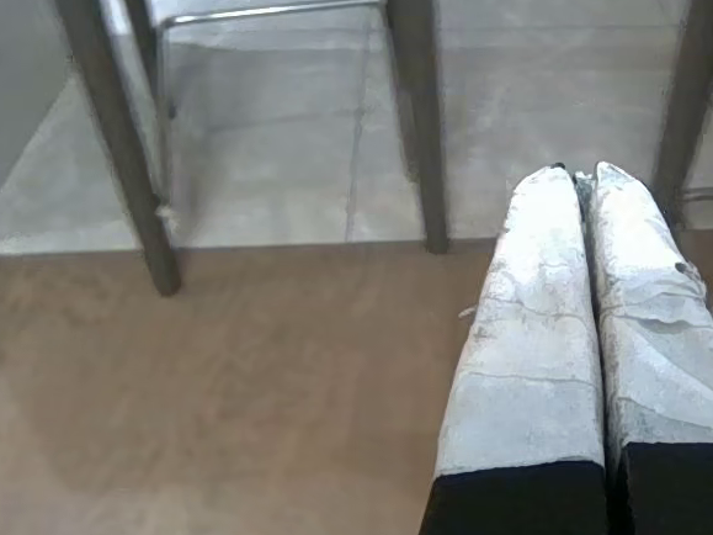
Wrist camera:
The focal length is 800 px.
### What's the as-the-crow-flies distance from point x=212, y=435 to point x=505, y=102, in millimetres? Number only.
722

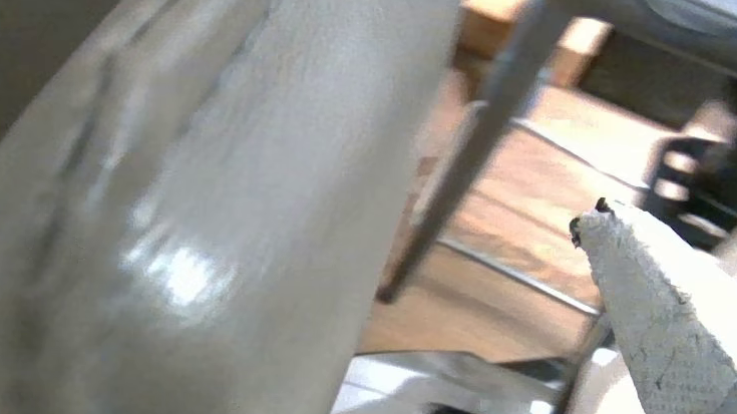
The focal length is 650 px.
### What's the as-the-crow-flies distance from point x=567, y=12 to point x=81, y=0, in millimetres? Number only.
435

